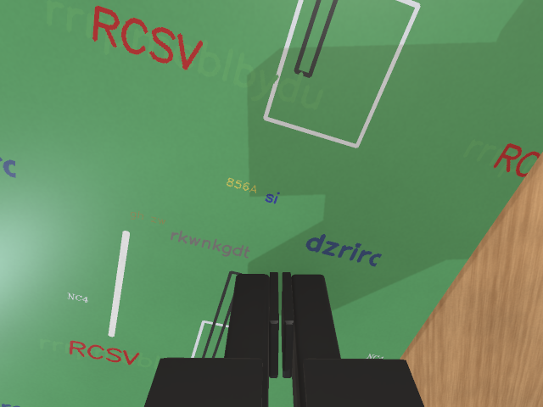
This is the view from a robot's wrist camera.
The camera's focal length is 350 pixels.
(1) Need the closer of the spot at (133, 348) and the book at (244, 172) to the camera.
Solution: The book at (244, 172)
(2) For the spot at (376, 376) and the spot at (450, 317), whose distance to the camera is larger?
Solution: The spot at (450, 317)
(3) Find the depth of the spot at (70, 226). Say it as you would aloud.
Solution: Three inches
